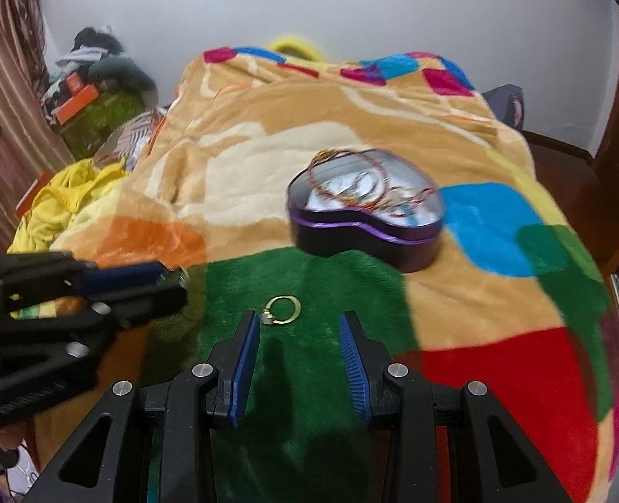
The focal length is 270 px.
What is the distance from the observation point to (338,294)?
5.96 inches

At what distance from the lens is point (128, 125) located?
903 mm

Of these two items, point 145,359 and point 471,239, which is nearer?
point 145,359

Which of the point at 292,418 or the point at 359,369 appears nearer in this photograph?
the point at 359,369

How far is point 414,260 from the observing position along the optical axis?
150 mm

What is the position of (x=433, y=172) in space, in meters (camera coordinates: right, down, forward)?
(0.111, -0.070, 0.217)

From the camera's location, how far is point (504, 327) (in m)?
0.115

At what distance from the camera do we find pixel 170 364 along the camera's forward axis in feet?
0.414

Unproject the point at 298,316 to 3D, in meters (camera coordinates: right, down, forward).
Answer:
(-0.006, 0.035, 0.146)

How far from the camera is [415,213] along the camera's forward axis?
0.161 metres

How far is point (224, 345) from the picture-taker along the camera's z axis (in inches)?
3.60

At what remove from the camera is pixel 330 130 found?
27.1cm

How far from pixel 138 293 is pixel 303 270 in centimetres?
9.7

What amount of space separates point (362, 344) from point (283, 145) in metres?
0.235

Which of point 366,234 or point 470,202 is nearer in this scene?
point 366,234

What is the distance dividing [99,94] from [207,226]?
1624mm

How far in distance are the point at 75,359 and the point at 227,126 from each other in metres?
0.317
